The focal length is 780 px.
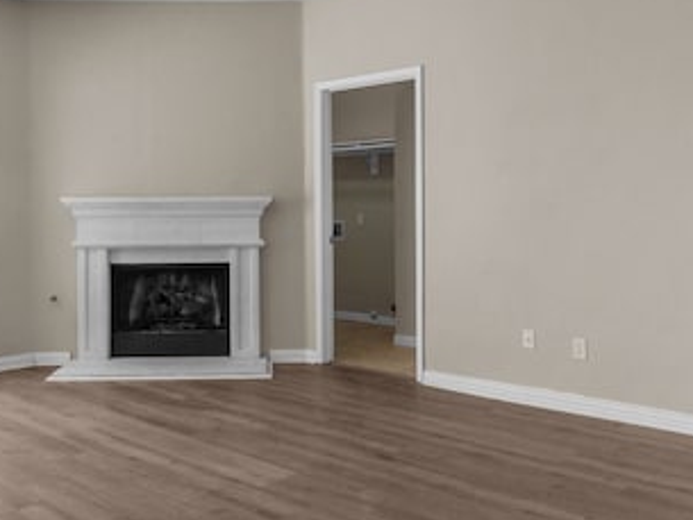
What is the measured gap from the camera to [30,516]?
9.92 ft

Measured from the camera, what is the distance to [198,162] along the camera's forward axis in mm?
5894

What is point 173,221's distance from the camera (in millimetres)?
5729

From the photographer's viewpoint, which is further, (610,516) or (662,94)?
(662,94)

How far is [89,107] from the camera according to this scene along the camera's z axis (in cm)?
572

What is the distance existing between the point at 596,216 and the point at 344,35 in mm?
2266

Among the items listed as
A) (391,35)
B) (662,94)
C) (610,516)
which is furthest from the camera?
(391,35)

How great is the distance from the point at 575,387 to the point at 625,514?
1.53 meters

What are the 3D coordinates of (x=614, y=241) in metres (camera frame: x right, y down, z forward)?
(1.47, -0.12, 4.55)

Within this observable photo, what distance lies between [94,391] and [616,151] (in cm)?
352

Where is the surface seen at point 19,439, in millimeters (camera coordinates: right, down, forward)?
(-1709, 933, 4002)

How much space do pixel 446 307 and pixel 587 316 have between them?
93 cm

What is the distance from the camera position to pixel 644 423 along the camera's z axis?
4.49 metres

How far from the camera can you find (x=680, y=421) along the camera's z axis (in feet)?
14.4

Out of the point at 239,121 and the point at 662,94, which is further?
the point at 239,121

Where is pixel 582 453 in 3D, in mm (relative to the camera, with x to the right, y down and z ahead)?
(1108, 905, 3999)

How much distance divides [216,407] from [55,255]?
203 cm

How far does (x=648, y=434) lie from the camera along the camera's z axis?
14.2 feet

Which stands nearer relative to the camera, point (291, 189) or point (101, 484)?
point (101, 484)

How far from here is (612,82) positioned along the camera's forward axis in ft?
14.7

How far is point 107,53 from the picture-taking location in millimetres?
5710

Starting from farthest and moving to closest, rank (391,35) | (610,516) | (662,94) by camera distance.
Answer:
(391,35), (662,94), (610,516)

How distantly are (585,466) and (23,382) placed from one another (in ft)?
11.9
